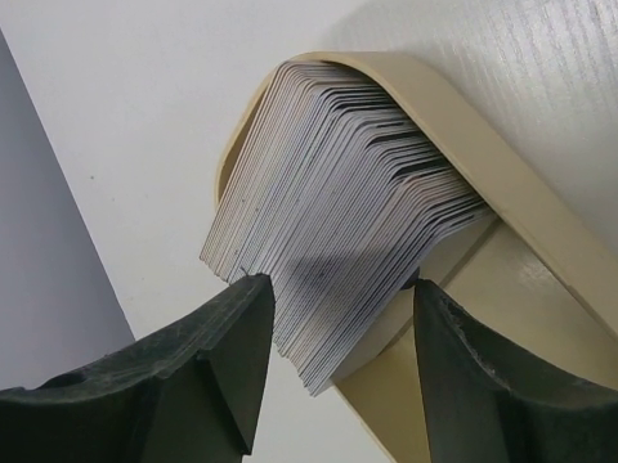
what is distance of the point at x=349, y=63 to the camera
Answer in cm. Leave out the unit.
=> 13.9
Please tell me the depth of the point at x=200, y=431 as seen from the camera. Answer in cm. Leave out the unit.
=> 9.0
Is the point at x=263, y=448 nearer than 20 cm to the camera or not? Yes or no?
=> No.
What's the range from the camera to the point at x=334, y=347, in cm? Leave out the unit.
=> 16.3
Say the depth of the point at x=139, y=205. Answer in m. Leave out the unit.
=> 0.315
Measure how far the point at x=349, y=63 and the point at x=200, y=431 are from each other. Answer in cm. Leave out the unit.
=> 10.0
